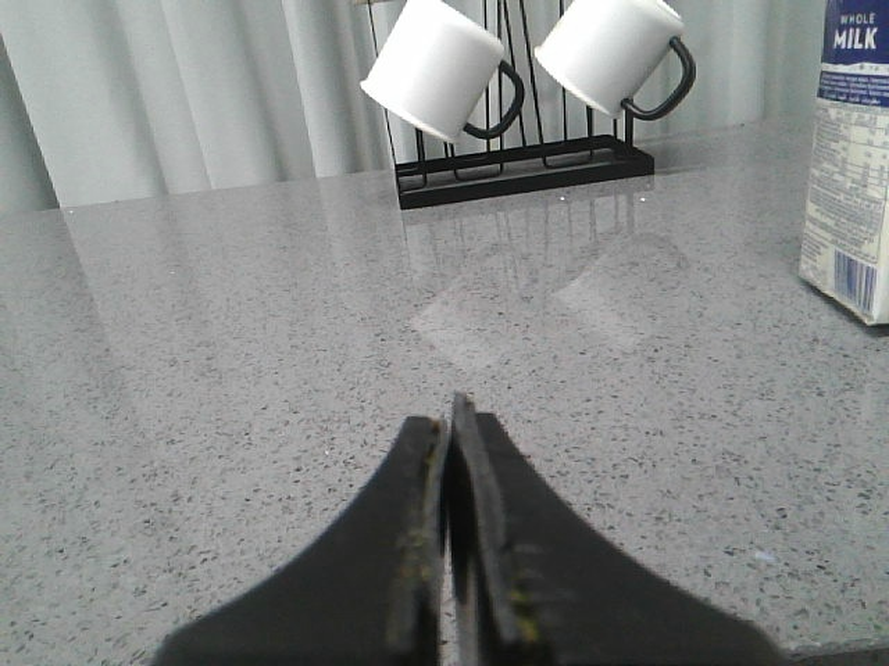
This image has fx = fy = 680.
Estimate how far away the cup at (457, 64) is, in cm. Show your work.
True span: about 8.8 cm
Endpoints: (416, 126), (482, 28)
Span in the image = sqrt((482 - 416)^2 + (126 - 28)^2) = 118 px
Depth = focal length * true span / span in the image = 680 * 8.8 / 118 = 50.7 cm
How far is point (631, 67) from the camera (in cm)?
53.7
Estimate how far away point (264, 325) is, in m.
0.40
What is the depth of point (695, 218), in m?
0.49
